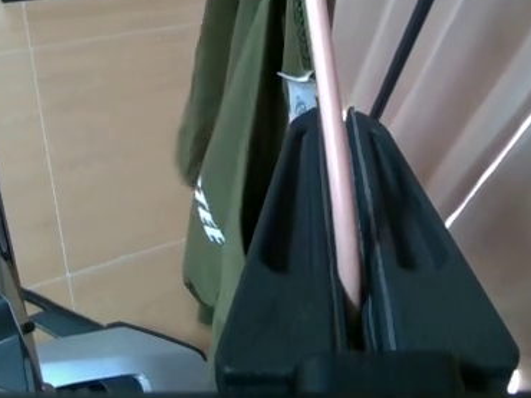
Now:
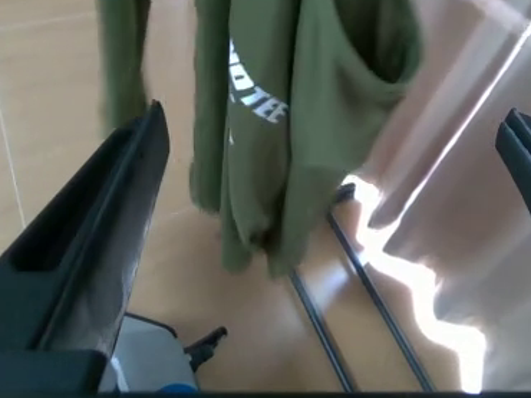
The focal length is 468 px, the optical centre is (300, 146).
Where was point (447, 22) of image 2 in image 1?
[485, 50]
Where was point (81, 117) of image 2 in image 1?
[119, 134]
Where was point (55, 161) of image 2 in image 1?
[93, 177]
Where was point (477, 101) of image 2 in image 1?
[516, 130]
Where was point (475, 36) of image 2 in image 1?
[515, 65]
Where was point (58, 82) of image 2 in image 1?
[98, 100]
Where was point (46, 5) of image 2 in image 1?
[90, 24]
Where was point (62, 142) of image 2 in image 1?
[100, 159]
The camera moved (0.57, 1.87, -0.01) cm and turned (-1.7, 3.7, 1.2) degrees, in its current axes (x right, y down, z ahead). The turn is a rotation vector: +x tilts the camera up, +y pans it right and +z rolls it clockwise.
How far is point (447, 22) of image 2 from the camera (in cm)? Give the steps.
In image 1: (485, 50)
Lens distortion: small
Without the rotation = (485, 50) rotated by (1.7, -3.7, -1.2) degrees = (450, 34)
Parallax in y = 34 − 22 = 12 px
Pixels from centre = 34 − 146 = -112 px
Depth = (focal length × move down − pixels from centre × move ahead) ÷ parallax = (468 × 1.87 − (-112) × (-0.01)) ÷ 12 = (875.16 − 1.12) ÷ 12 = 874.04 ÷ 12 = 72.8 cm
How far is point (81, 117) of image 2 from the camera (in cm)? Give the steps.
In image 1: (119, 134)
Lens distortion: small
Without the rotation = (119, 134) rotated by (1.7, -3.7, -1.2) degrees = (83, 124)
Parallax in y = 124 − 117 = 7 px, too small to triangulate
Depth ≈ 123.7 cm
